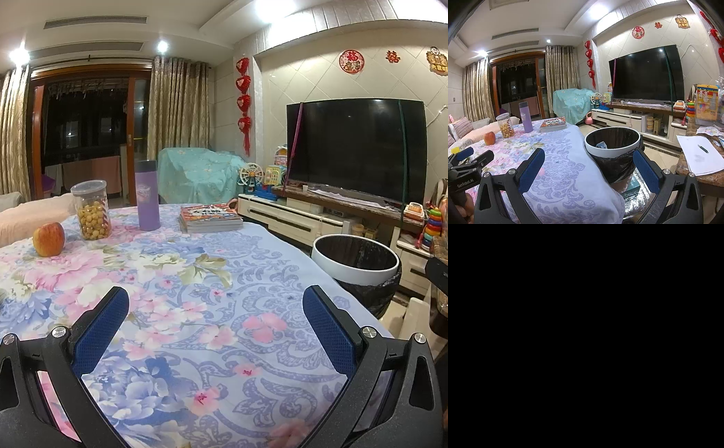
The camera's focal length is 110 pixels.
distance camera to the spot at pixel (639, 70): 4 ft
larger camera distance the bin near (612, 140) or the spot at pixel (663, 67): the spot at pixel (663, 67)
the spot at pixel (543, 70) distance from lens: 9 ft
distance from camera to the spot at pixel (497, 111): 7 ft
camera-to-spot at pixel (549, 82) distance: 9 ft
